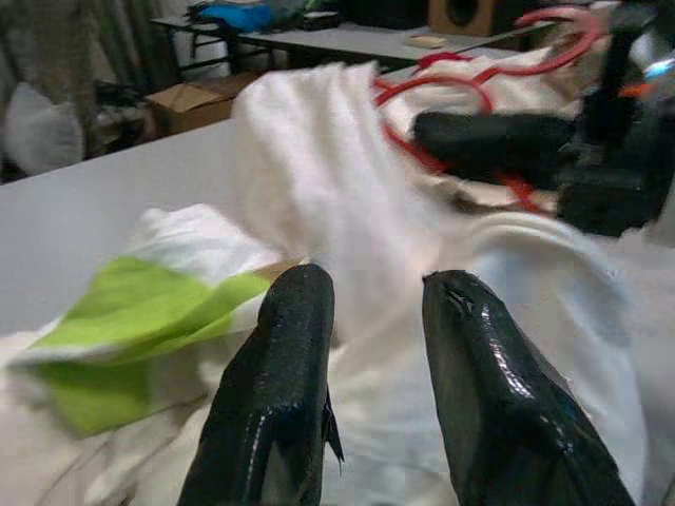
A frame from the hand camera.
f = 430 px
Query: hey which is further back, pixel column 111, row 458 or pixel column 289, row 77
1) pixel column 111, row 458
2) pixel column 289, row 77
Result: 2)
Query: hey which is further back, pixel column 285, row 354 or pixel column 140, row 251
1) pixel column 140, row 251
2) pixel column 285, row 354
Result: 1)
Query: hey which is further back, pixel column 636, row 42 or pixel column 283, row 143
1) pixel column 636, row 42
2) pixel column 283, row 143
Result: 2)
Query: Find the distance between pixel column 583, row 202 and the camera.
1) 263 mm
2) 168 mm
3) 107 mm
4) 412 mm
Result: 2)
